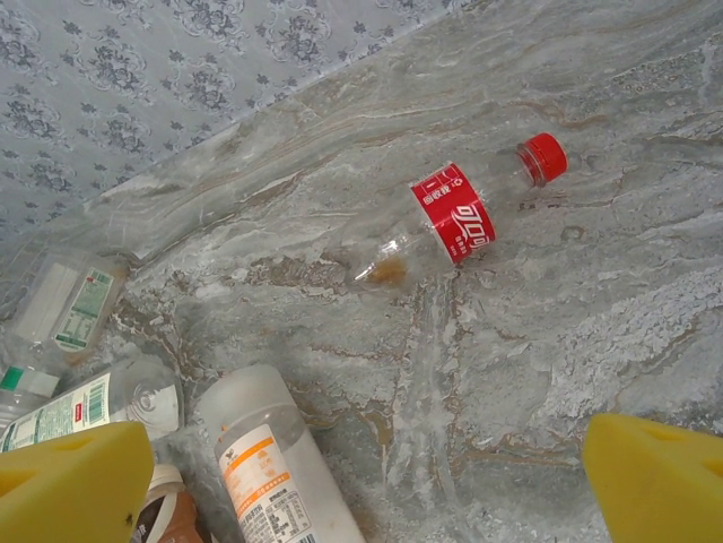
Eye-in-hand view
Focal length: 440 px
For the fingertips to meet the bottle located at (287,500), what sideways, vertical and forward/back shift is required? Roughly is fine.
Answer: left by 4 cm, down by 14 cm and forward by 9 cm
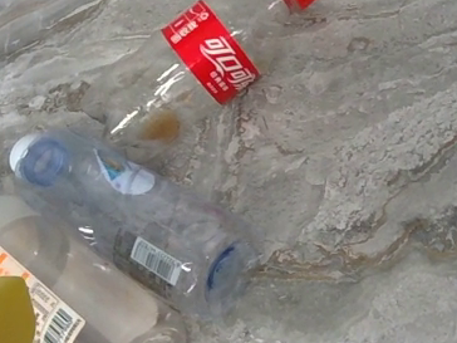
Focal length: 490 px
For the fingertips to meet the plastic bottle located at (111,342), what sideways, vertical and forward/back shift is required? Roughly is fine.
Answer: left by 8 cm, down by 13 cm and forward by 9 cm
